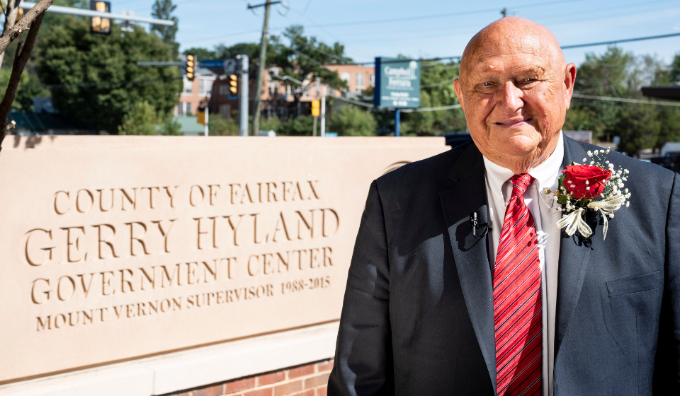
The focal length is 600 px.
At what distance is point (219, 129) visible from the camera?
52438 millimetres

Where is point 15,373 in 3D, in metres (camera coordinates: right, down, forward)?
(-1.83, 0.99, 3.36)

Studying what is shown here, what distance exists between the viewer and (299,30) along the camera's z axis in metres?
65.5

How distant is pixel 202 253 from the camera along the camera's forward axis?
396 centimetres

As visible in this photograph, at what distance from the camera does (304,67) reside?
66250 millimetres

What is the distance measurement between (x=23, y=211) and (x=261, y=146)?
1548 mm

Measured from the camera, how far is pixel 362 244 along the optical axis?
185 centimetres

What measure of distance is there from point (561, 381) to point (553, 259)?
1.13 ft

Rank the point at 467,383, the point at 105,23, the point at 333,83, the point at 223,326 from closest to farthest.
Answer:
the point at 467,383, the point at 223,326, the point at 105,23, the point at 333,83

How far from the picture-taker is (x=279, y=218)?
426 centimetres

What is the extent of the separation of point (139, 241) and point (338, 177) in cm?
154

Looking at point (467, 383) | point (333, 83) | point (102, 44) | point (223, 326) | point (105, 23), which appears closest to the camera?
point (467, 383)

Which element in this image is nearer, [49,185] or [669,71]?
[49,185]

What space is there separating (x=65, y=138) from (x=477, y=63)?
2.69 metres

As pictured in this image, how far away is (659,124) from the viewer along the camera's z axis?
6059 cm

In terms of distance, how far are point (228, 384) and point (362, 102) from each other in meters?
64.6

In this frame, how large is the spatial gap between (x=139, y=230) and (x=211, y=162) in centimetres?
64

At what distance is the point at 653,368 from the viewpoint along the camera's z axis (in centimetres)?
174

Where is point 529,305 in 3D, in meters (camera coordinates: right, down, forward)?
(0.54, 0.31, 1.69)

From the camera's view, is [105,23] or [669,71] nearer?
[105,23]

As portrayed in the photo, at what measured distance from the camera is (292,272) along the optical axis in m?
4.34

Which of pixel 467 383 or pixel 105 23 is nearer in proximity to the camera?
pixel 467 383

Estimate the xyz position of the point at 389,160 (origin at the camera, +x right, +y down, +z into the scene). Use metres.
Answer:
(0.41, -0.30, 4.85)
